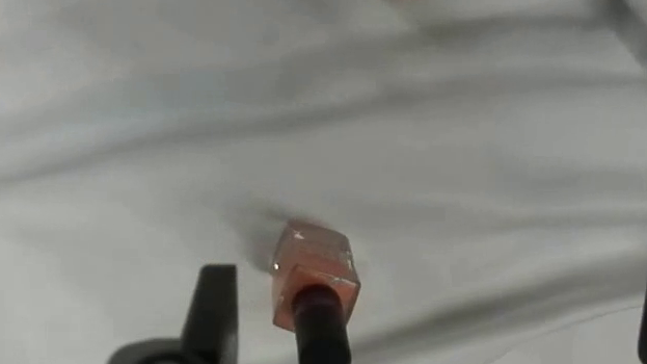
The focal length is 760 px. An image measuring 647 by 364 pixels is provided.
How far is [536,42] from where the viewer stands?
291mm

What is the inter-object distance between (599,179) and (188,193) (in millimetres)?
164

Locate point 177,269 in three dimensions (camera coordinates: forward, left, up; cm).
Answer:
(31.1, 6.0, -3.6)

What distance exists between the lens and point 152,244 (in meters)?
0.307

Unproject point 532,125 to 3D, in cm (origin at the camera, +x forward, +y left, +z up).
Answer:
(30.0, -8.1, 2.2)

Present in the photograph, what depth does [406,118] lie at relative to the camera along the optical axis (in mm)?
297

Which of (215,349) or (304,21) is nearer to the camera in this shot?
(215,349)

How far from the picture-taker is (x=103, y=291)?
0.312 metres

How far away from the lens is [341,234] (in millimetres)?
309

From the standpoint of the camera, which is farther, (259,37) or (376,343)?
(376,343)

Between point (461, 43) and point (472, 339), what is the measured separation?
0.416 ft

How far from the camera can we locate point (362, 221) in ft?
1.015

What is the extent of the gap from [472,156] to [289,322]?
0.097 meters

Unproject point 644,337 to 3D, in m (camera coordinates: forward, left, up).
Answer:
(0.164, -0.068, -0.033)

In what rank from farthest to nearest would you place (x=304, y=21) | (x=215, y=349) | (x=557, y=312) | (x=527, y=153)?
(x=557, y=312) → (x=527, y=153) → (x=304, y=21) → (x=215, y=349)

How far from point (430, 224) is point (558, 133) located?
6.1 cm

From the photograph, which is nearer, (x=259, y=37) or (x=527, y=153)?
(x=259, y=37)

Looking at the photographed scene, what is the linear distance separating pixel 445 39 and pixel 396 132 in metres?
0.040

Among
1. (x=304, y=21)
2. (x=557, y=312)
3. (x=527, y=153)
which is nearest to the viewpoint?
(x=304, y=21)

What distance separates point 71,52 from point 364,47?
0.109 metres

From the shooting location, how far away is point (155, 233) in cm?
30.5

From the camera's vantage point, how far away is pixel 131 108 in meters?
0.287

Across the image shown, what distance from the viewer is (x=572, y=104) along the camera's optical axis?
298 mm
